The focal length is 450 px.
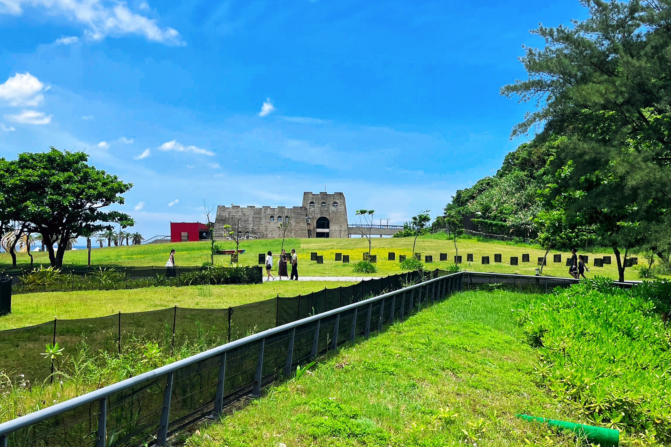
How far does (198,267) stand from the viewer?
25808mm

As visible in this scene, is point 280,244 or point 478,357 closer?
point 478,357

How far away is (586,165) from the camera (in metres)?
17.7

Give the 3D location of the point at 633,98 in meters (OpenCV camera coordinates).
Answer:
(11.47, -4.81, 17.34)

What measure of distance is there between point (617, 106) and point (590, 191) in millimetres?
4217

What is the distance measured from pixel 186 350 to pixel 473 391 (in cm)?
456

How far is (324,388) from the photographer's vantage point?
6570 millimetres

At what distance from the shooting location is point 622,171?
50.5 ft

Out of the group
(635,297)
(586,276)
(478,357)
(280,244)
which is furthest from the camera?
(280,244)

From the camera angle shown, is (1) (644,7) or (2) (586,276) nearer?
(1) (644,7)

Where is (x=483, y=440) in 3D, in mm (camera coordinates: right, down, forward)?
(1680, 2464, 5098)

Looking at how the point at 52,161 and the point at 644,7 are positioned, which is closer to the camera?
the point at 644,7

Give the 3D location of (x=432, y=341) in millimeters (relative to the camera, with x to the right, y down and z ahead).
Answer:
(2148, 2622, 9997)

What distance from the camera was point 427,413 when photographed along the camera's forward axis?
19.2ft

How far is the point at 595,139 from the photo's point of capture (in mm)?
18658

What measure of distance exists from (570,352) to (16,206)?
125 feet

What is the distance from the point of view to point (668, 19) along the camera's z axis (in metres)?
18.6

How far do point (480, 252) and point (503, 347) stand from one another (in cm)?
3734

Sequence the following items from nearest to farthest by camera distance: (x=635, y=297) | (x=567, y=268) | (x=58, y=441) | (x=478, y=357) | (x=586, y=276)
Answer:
(x=58, y=441)
(x=478, y=357)
(x=635, y=297)
(x=586, y=276)
(x=567, y=268)

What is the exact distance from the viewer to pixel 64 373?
591 cm

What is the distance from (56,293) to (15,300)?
227 centimetres

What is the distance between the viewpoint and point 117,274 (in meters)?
23.3

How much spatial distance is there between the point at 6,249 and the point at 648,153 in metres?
52.2
